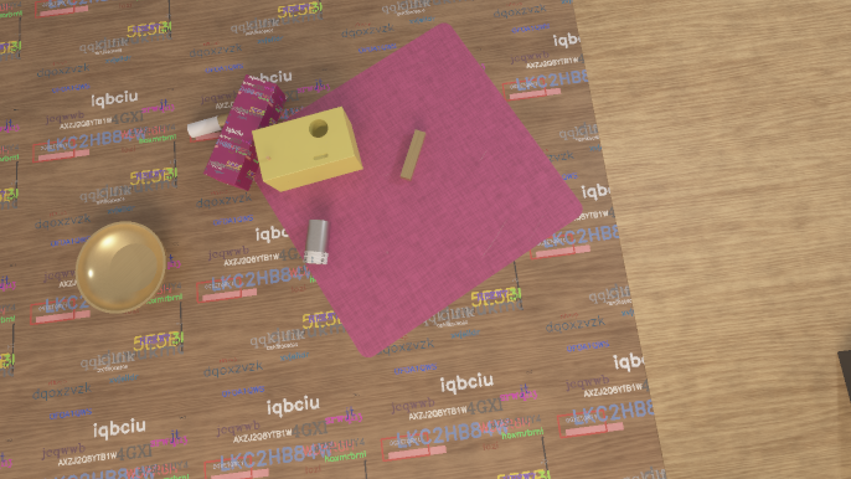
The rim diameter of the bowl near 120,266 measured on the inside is 120mm.
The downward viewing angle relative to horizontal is 84°.
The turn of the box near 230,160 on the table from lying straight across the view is 71°.
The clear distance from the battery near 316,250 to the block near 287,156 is 57mm.
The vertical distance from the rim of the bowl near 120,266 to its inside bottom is 29mm.
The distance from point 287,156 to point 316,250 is 134mm.
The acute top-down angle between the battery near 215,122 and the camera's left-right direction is 16°.
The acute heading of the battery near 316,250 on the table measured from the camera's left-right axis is 86°.
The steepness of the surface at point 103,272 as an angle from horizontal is 31°.
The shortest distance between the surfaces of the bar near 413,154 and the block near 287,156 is 59mm.
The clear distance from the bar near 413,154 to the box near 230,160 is 207mm.
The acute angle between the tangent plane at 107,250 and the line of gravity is 55°.
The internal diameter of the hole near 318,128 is 26mm.
